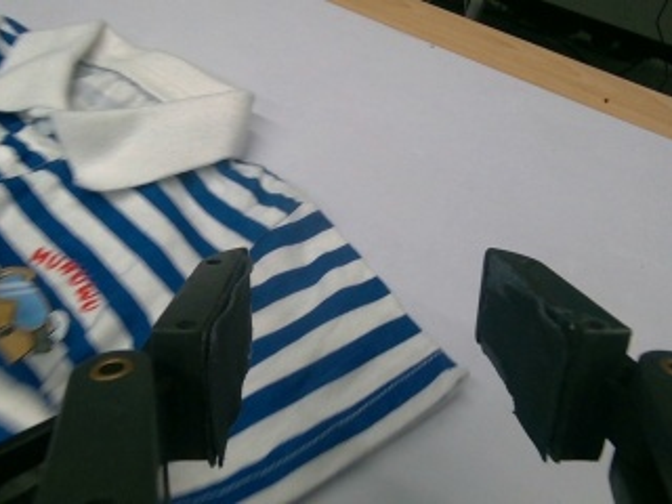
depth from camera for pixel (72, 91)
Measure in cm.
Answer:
21.7 centimetres
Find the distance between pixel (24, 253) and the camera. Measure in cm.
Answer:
16.6 centimetres
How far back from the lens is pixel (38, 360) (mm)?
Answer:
142 millimetres
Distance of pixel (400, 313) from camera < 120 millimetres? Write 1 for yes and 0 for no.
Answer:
0
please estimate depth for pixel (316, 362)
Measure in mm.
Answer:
159 millimetres
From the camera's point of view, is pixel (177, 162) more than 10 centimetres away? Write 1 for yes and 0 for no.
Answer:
1
